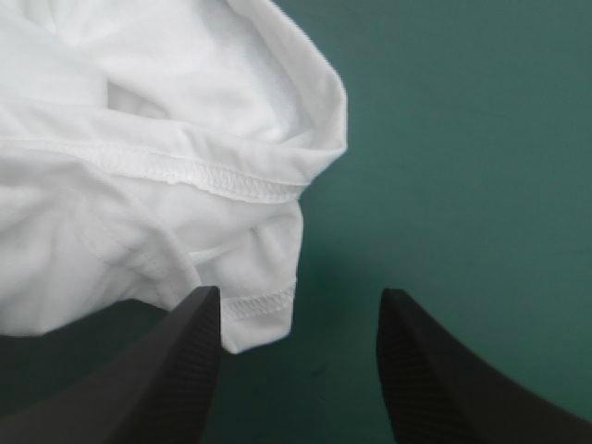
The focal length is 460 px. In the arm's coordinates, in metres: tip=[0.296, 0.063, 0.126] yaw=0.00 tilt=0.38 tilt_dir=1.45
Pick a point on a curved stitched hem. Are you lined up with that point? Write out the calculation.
Curved stitched hem: pixel (235, 309)
Where the gripper would land: (292, 293)
Error right in the picture ≈ -0.020 m
Error up in the picture ≈ -0.006 m
Picture right, in the arm's axes = (cos(yaw), sin(yaw)) = (cos(0.00), sin(0.00)) = (1.000, 0.000)
Picture up, in the arm's axes = (-sin(yaw), cos(yaw)) = (0.000, 1.000)
Move = error right × picture right + error up × picture up = -0.020 × (1.000, 0.000) + (-0.006) × (0.000, 1.000) = (-0.020, -0.006) m
New position = tip + move = (0.296, 0.063) + (-0.020, -0.006) = (0.276, 0.057) m
Distance to move = √((-0.020)² + (-0.006)²) = 0.021 m
Lined up (within 0.02 m)? 0.021 ≥ 0.02, so no
